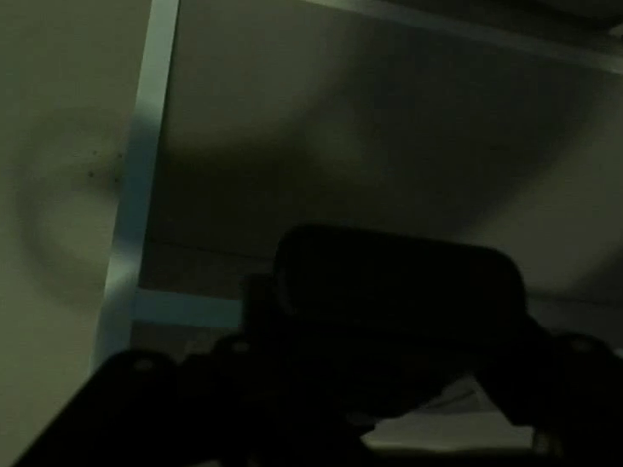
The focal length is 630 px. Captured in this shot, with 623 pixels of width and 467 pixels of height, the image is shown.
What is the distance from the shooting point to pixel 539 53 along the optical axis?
1.241 feet

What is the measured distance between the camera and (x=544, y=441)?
10.6cm

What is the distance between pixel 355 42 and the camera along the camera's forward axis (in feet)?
1.204

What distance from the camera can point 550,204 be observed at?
0.556 meters

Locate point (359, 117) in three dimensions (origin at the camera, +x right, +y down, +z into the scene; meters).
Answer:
(0.032, -0.081, 0.439)

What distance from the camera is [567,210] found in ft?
1.858

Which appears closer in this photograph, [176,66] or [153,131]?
[153,131]

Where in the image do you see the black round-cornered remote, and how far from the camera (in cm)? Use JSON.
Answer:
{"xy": [401, 280], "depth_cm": 13.4}

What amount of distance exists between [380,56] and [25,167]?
42.8cm

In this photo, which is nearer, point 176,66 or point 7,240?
point 176,66

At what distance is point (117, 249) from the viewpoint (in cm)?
25.1

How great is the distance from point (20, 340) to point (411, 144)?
16.24 inches

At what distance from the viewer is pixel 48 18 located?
2.267ft

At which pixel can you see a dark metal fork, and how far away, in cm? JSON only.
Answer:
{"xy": [569, 17], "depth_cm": 36.0}

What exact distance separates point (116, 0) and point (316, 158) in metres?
0.400

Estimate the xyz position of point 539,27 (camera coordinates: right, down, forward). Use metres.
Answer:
(0.129, -0.118, 0.369)

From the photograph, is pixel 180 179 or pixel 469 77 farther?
pixel 180 179

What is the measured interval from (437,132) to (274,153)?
0.121 meters

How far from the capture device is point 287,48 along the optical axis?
14.61 inches
